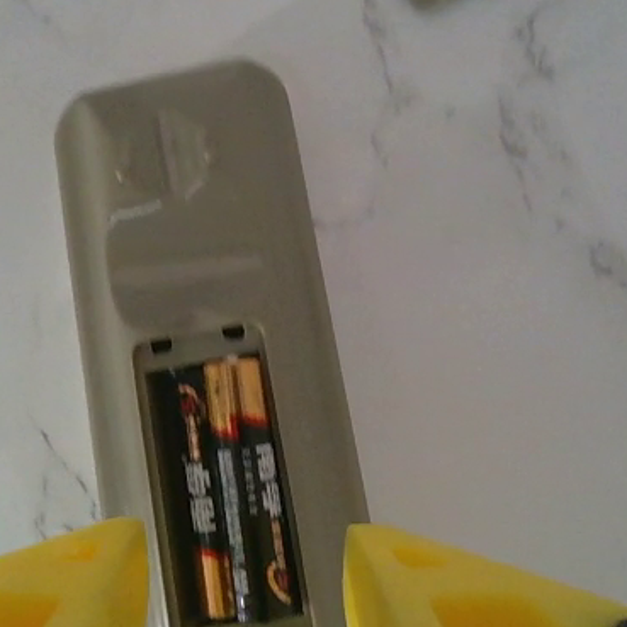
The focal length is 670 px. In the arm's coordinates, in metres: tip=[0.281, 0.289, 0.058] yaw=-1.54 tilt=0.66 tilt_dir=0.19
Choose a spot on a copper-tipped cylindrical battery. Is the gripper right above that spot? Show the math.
Copper-tipped cylindrical battery: at (279, 583)
Going straight down, the gripper lands at: (262, 535)
Error right in the image ~ 0.003 m
Error up in the image ~ -0.008 m
Image right, in the arm's axes = (cos(yaw), sin(yaw)) = (cos(-1.54), sin(-1.54)) = (0.031, -1.000)
Image up, in the arm's axes = (-sin(yaw), cos(yaw)) = (1.000, 0.031)
Move = error right * image right + error up * image up = 0.003 * (0.031, -1.000) + (-0.008) * (1.000, 0.031) = (-0.008, -0.003) m
Goal = tip + move = (0.281, 0.289) + (-0.008, -0.003) = (0.273, 0.286) m
Distance to move = sqrt((-0.008)**2 + (-0.003)**2) = 0.009 m
Lined up (within 0.02 m)? 0.009 < 0.02, so yes
